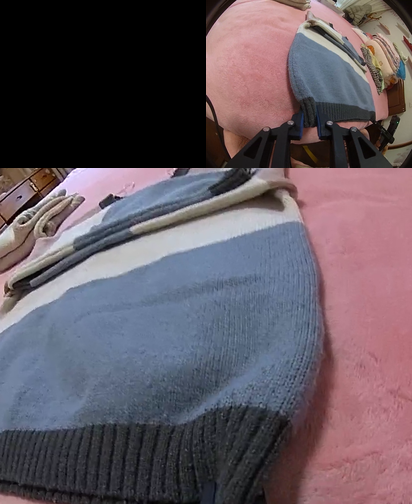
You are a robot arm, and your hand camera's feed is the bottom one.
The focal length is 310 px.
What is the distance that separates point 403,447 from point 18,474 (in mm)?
225

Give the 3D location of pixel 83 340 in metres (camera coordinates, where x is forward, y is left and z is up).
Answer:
(0.219, 0.093, 0.001)

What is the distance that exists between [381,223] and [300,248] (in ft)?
0.284

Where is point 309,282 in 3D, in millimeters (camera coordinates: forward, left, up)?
(165, -58, 32)

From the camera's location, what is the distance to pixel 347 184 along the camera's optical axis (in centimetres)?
27.8

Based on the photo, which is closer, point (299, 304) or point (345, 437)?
point (345, 437)

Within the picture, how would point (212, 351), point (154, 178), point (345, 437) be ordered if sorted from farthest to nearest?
point (154, 178) > point (212, 351) > point (345, 437)

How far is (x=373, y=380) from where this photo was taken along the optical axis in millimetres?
122

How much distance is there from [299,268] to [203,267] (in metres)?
0.073

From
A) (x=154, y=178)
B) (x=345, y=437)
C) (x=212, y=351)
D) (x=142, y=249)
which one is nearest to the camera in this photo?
(x=345, y=437)

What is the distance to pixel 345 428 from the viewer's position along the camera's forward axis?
0.372 feet

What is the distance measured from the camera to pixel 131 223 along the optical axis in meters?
0.333

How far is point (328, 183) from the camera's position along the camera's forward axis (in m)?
0.290

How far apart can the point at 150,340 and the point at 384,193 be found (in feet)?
0.867

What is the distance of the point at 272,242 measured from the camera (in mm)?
211

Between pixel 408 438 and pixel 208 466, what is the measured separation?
8.6 centimetres

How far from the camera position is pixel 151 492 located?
12.0 cm

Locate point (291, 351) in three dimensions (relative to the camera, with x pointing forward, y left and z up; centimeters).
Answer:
(13.4, -3.9, -0.6)

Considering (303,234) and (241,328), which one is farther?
(303,234)

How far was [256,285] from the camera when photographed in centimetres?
18.0

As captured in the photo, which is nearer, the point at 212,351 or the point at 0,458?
the point at 212,351

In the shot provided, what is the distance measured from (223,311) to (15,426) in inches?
6.95

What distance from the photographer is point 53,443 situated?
0.163m
